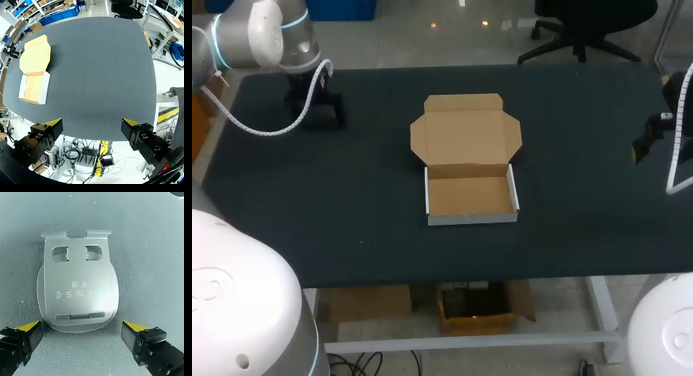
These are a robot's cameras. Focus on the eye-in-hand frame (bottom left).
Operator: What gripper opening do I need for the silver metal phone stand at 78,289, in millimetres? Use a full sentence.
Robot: Width-wise, the silver metal phone stand at 78,289 comes in at 85 mm.
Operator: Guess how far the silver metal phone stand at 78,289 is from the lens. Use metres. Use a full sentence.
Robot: In camera coordinates, the silver metal phone stand at 78,289 has a depth of 0.095 m.
